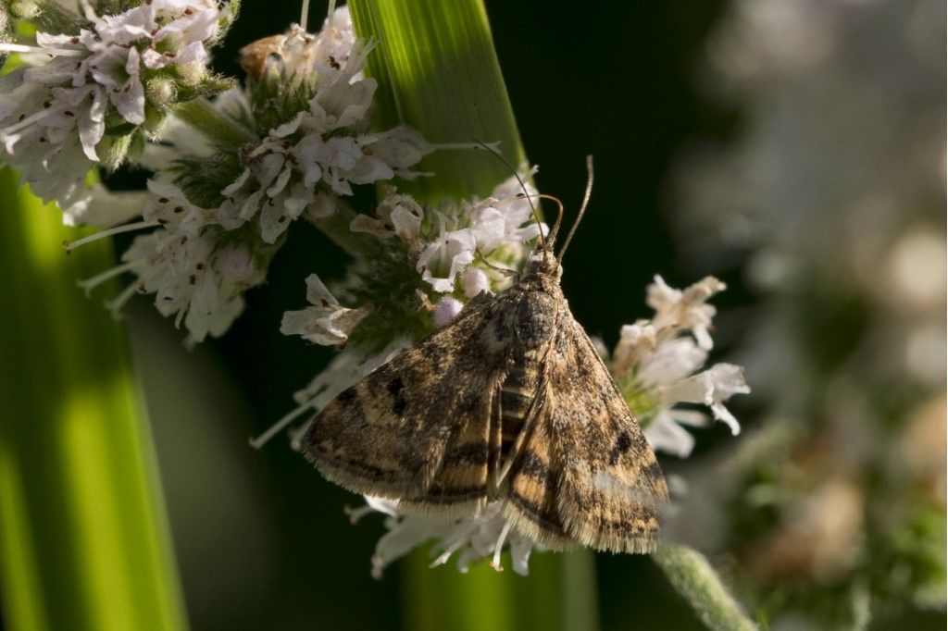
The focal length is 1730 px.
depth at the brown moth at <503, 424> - 7.4 cm
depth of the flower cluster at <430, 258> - 7.2 cm
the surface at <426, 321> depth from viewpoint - 7.5 cm
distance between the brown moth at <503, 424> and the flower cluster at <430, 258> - 0.8 cm
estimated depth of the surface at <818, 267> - 6.6 cm
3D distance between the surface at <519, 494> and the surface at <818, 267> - 1.6 cm
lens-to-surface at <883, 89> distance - 6.0 cm
